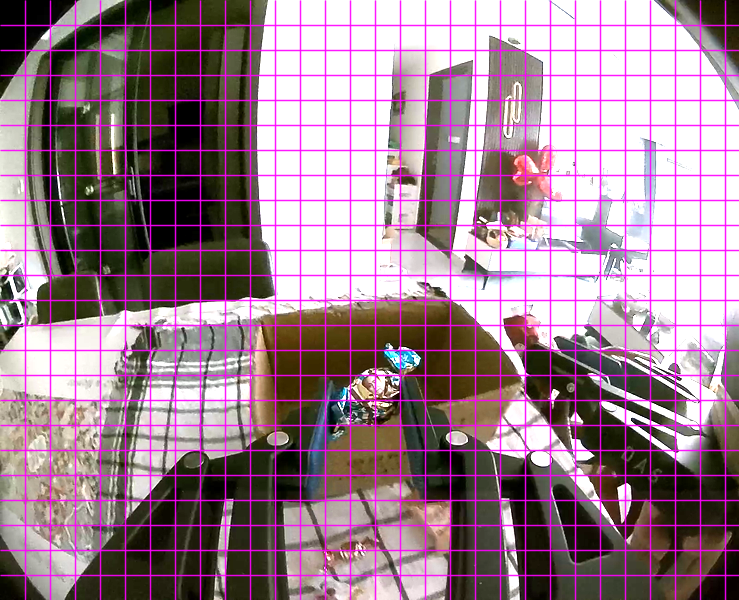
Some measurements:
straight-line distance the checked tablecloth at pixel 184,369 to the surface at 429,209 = 3387 mm
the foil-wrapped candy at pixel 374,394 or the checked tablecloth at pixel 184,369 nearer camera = the foil-wrapped candy
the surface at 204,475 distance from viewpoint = 59 mm
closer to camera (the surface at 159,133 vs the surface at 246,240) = the surface at 246,240
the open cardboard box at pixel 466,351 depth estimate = 319 mm
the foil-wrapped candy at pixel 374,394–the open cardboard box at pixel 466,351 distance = 234 mm
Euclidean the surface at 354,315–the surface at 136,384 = 406 mm
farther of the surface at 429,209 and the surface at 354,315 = the surface at 429,209
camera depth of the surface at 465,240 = 2524 mm
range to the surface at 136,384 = 361 mm
